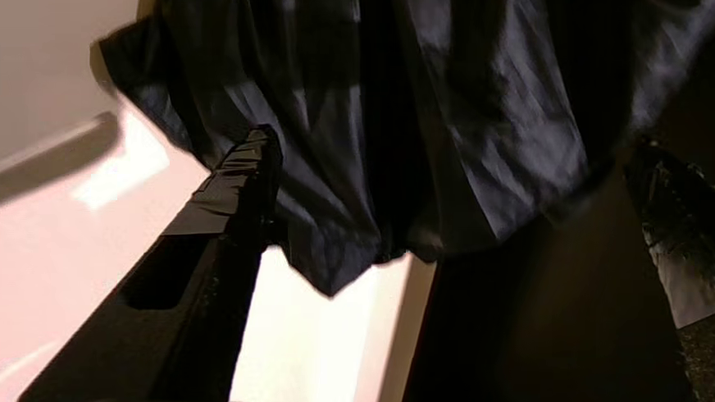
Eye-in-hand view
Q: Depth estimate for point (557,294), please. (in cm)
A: 47.2 cm, roughly.
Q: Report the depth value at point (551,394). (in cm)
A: Roughly 51.4 cm from the viewpoint.
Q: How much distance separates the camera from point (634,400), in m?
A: Depth: 0.459 m.
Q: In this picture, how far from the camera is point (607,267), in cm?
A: It's about 43.1 cm away.
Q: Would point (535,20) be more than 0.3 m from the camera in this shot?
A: nope
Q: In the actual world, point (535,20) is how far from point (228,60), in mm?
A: The distance is about 100 mm.
